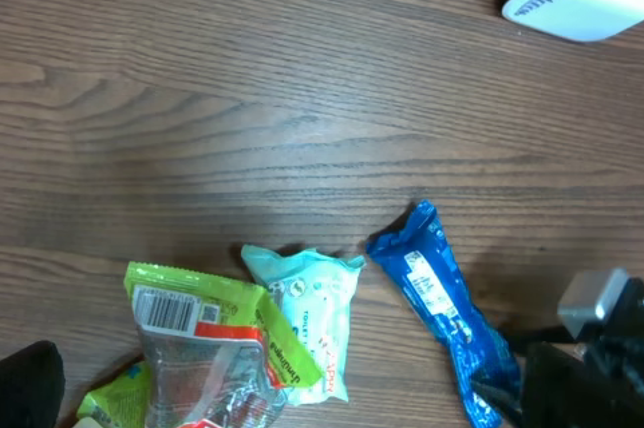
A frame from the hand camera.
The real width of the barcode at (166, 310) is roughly 2.3 centimeters.
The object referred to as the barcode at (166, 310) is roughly 3.3 centimeters long.
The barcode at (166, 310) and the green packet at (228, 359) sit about 5.1 centimeters from each other.
